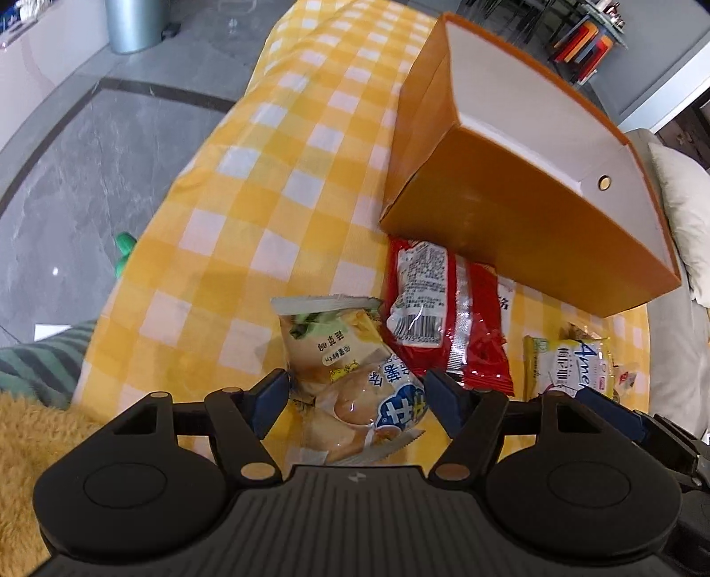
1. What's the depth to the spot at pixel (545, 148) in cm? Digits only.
35.4
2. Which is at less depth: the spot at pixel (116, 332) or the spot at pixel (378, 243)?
spot at pixel (116, 332)
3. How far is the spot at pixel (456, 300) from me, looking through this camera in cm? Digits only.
19.5
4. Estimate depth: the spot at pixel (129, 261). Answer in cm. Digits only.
18.9
